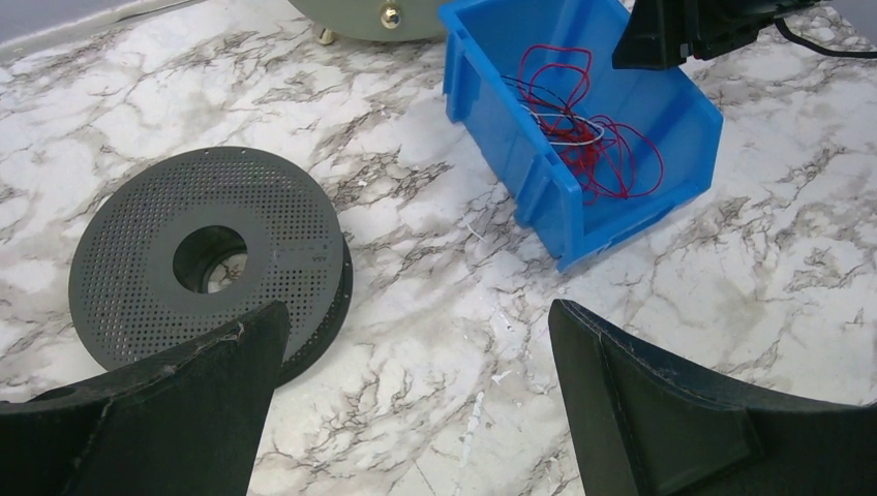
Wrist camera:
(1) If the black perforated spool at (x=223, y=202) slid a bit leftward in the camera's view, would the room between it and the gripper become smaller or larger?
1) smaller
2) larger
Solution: 2
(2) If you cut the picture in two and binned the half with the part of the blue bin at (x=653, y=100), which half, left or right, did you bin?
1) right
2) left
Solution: 1
